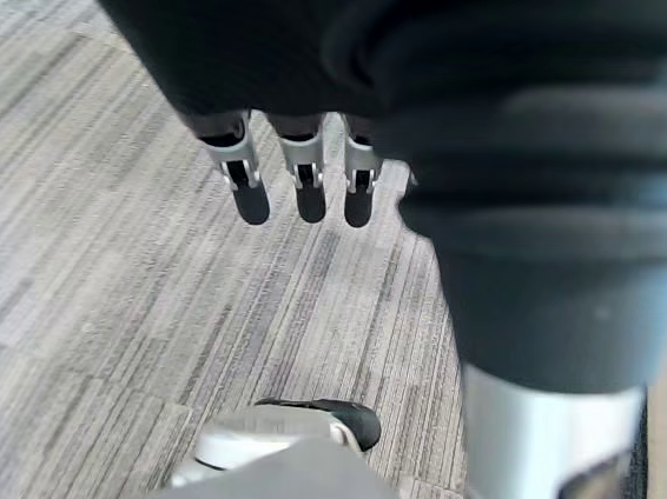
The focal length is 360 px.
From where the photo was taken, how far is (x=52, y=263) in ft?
1.808

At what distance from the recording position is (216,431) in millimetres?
249

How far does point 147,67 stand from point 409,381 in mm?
539

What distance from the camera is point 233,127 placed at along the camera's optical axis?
0.119 metres

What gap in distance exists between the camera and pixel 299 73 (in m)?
0.074

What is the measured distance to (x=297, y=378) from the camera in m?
0.523

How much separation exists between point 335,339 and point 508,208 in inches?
20.21

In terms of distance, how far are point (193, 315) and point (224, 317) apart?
4.5 centimetres

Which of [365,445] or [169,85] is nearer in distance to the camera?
[169,85]

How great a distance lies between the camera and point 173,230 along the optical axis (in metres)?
0.590

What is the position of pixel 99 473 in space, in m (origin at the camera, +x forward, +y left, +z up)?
(0.459, 0.297, -0.286)

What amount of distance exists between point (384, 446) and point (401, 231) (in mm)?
345

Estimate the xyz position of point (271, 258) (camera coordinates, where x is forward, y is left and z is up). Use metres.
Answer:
(0.588, 0.101, -0.015)

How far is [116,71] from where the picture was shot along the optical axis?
70.0cm

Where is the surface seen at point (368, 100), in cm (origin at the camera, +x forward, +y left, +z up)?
(7.9, -0.8, 3.3)

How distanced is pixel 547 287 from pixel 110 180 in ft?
2.291

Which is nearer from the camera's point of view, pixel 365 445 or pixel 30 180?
pixel 365 445

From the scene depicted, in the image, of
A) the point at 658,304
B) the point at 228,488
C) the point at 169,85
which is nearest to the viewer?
the point at 658,304

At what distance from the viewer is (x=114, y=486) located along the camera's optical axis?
0.456 metres

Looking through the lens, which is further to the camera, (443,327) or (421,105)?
(443,327)

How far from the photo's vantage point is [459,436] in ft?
1.689

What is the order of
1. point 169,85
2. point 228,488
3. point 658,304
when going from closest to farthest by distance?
point 658,304 < point 169,85 < point 228,488
